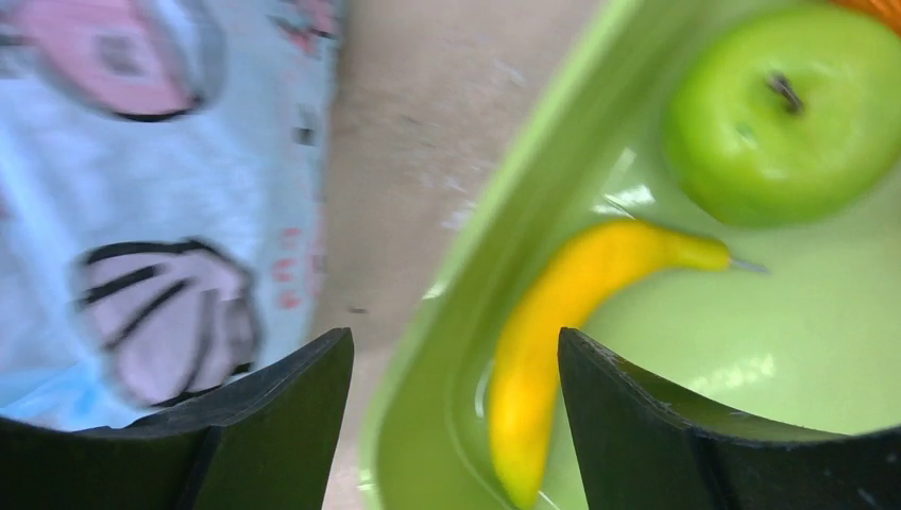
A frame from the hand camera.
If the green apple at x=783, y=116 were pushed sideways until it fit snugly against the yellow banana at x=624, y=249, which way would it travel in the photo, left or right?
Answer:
left
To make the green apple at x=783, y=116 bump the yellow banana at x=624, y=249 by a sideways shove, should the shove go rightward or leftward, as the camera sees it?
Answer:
leftward
